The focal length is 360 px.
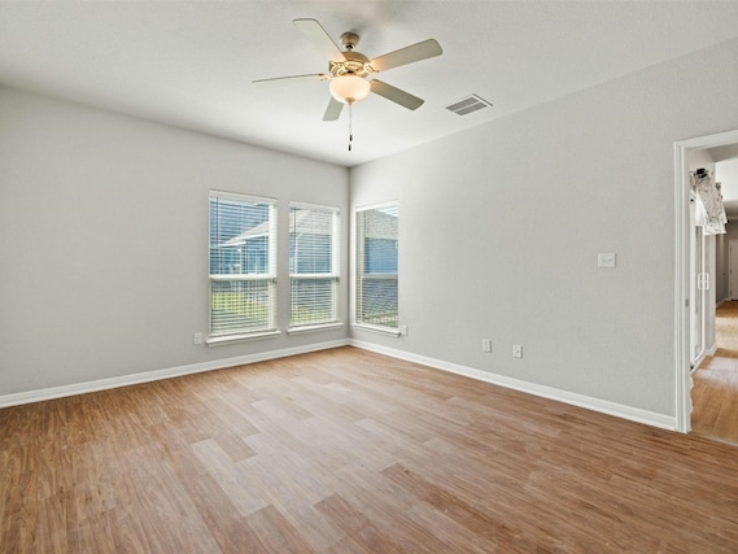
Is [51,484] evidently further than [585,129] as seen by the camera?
No

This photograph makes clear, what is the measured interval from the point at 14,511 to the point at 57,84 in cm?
328

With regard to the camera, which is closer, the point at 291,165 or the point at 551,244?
the point at 551,244

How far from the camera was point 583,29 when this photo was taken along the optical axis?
241cm

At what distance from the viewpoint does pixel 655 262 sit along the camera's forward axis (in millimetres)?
2893

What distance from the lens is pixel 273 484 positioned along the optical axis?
6.84 feet

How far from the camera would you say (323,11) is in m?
2.25

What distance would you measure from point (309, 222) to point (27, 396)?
3600mm

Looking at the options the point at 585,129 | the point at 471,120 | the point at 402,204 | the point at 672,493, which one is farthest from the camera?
the point at 402,204

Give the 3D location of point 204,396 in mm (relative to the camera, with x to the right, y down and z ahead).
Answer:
(-1599, 1155, 3492)

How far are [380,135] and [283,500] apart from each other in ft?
12.5

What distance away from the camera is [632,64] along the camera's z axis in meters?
2.83

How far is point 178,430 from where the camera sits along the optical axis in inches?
109

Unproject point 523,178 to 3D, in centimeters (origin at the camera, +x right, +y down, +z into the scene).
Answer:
(156, -100, 369)

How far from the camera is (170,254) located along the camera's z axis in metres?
4.09

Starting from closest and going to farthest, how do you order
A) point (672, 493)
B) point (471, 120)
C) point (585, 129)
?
1. point (672, 493)
2. point (585, 129)
3. point (471, 120)

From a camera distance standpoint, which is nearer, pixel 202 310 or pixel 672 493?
pixel 672 493

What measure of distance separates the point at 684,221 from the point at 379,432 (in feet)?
9.17

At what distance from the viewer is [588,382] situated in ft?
10.7

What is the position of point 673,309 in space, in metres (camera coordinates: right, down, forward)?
(2.33, 0.25, 2.80)

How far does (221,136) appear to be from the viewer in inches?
173

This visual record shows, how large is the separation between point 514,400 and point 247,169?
408 cm

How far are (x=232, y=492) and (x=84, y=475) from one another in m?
0.96
